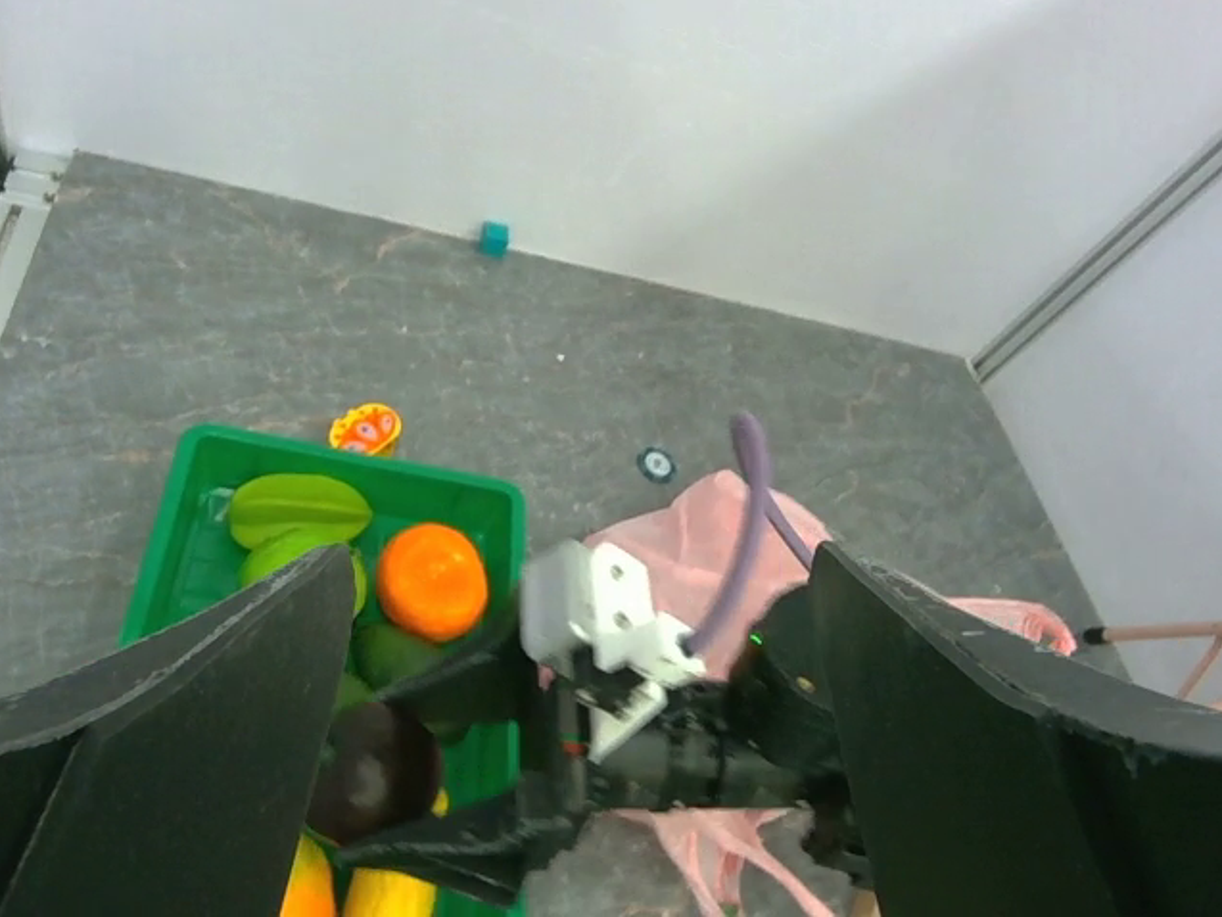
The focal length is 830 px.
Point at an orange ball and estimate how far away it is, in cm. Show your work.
Pixel: (428, 566)
Opposite edges: (381, 599), (481, 566)
Size in the image = √((481 - 381)² + (599 - 566)²) = 105 px
True size ≈ 7.3 cm
Depth = focal length × true size / size in the image = 830 × 7.3 / 105 = 57.7 cm
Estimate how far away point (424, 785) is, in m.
0.365
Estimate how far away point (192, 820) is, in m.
0.087
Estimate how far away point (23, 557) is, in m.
0.535
